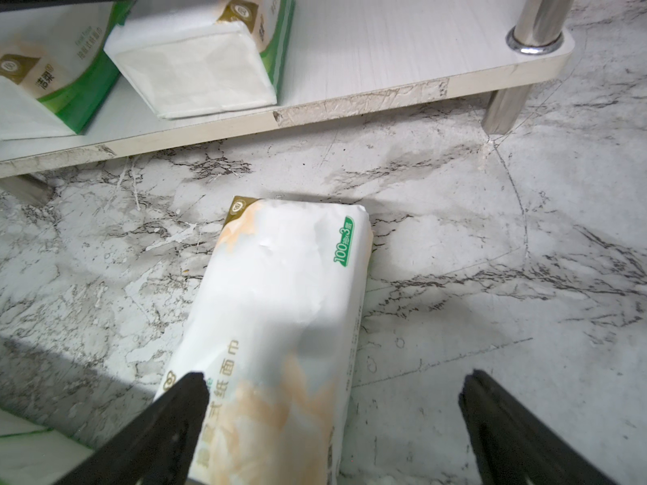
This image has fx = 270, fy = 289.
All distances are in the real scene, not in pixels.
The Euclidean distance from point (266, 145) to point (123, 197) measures 15.6 cm.
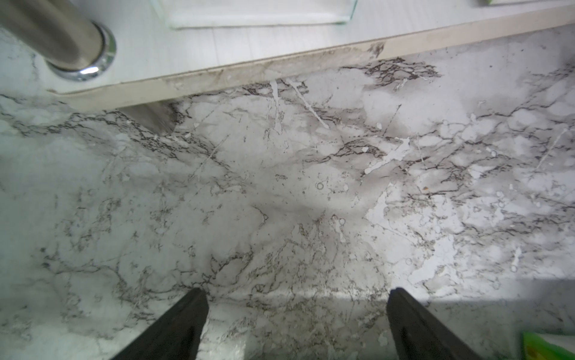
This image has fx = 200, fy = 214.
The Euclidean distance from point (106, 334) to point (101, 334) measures 0.3 cm.
